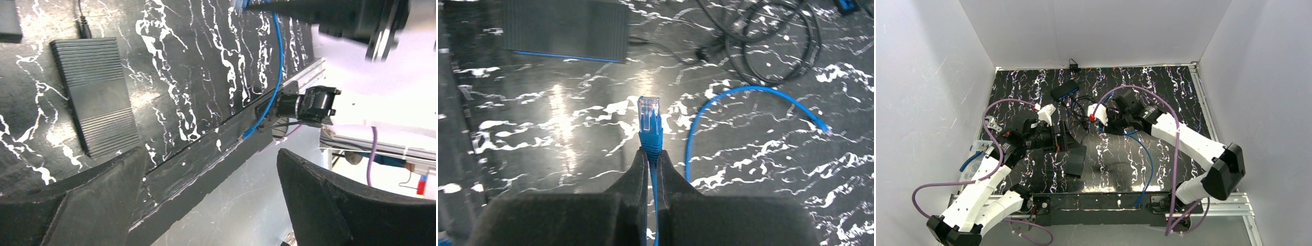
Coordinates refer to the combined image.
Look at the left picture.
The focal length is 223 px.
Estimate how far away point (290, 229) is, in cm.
76.2
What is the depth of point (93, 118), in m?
0.27
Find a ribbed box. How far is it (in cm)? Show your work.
Position in the image: (95, 97)
Edge pixels: (70, 103), (127, 86)
Apparent span = sqrt((127 - 70)^2 + (103 - 86)^2) = 59 px
Real span ≈ 6.8 cm
Depth = focal length * real span / apparent span = 223 * 6.8 / 59 = 25.7 cm
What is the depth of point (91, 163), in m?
0.30
